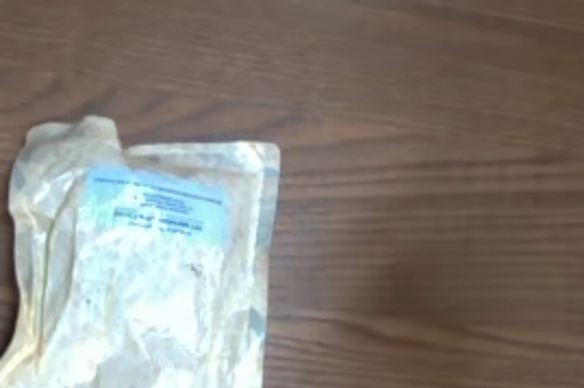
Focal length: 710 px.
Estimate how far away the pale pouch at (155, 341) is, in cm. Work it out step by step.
Physical size ~ 13.0 cm
Opposite edges: (15, 334), (262, 348)
Size in the image = sqrt((262 - 15)**2 + (348 - 334)**2) = 247 px
Depth = focal length * physical size / size in the image = 710 * 13.0 / 247 = 37.4 cm
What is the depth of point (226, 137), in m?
0.415
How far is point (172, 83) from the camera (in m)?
0.413
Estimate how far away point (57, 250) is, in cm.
34.5
